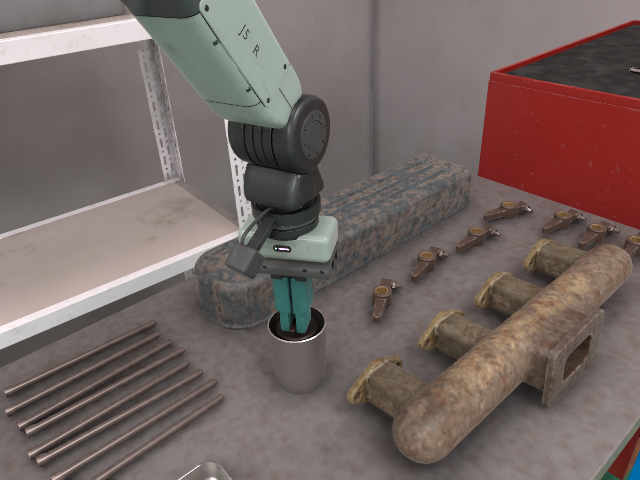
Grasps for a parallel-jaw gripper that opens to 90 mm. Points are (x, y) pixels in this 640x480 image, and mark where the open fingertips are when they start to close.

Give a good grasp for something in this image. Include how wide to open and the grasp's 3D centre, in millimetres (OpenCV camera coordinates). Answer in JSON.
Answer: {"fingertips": [[455, 242], [489, 242]], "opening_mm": 55, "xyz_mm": [251, 5, 905]}

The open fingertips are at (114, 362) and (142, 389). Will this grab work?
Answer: No

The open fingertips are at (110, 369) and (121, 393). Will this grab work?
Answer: Yes

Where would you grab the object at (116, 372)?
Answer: [[98, 375], [115, 398]]

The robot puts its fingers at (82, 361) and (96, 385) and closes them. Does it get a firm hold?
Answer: No

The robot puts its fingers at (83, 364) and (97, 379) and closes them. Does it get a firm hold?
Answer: Yes

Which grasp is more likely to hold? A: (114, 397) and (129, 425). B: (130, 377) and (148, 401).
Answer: A

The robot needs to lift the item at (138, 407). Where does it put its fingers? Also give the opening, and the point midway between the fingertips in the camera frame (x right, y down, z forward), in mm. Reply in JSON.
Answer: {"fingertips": [[114, 399], [132, 423]], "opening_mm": 50, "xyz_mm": [-228, 198, 636]}

